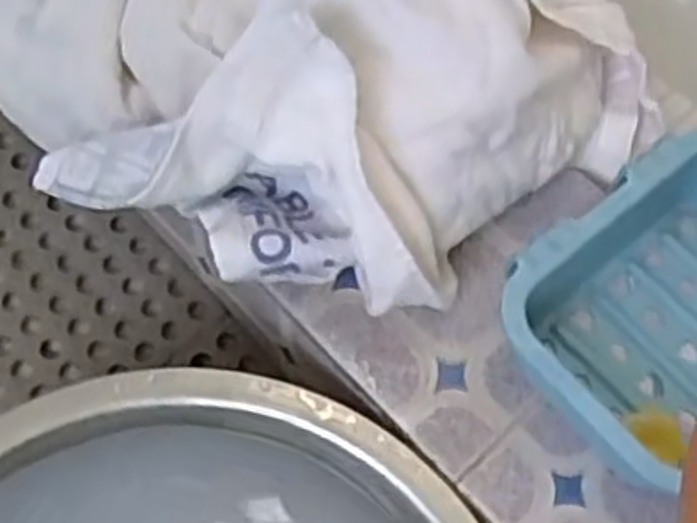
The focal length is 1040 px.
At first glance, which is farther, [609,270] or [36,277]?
[36,277]

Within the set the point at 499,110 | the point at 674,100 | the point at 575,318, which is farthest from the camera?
the point at 674,100

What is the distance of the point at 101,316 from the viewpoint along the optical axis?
2.124 ft

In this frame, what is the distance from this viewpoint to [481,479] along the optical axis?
50.7cm

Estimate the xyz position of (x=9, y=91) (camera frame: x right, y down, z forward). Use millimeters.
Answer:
(-191, -96, 584)

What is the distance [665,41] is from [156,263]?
0.404 meters

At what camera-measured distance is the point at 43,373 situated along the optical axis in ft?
2.075

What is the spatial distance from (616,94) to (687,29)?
0.205 m

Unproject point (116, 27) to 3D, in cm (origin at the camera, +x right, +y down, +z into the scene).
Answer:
(-12.2, -12.3, 54.1)

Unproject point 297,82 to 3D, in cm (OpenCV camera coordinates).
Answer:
(-2.3, -8.2, 47.2)

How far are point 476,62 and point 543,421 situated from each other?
0.177m

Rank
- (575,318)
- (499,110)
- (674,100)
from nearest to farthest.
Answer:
(499,110) → (575,318) → (674,100)

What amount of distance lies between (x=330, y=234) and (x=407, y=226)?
1.85 inches

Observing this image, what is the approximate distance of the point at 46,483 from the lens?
51.8cm

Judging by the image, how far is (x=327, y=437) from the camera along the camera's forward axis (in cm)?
52.3

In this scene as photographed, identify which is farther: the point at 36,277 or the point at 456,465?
the point at 36,277

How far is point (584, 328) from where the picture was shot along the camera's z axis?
556 millimetres

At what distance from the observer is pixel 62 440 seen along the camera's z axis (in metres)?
0.520

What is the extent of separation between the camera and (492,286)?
1.855 feet

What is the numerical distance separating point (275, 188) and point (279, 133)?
0.251 ft

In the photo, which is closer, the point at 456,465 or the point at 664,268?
the point at 456,465

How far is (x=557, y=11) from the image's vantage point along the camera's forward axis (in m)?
0.529

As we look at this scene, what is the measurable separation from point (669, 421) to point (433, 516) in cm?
12.4
